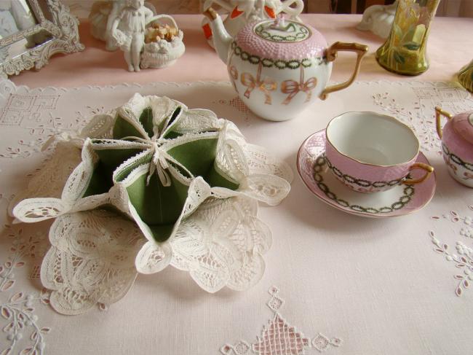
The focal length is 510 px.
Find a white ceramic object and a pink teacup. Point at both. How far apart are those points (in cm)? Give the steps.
White ceramic object: at (279, 65), depth ≈ 59.6 cm
Pink teacup: at (372, 151), depth ≈ 59.2 cm
Difference in the image plane ≈ 14.7 cm
Depth difference = 59.6 - 59.2 = 0.4 cm
Straight-line distance = √(difference in the image plane² + depth difference²) = √(14.7² + 0.4²) = 14.7 cm
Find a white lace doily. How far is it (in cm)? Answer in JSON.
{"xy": [196, 232], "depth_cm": 49.6}
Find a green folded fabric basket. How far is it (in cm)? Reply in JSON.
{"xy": [156, 166], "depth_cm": 49.9}
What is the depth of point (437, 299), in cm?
47.6
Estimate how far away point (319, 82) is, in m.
0.625
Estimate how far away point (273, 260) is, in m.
0.504
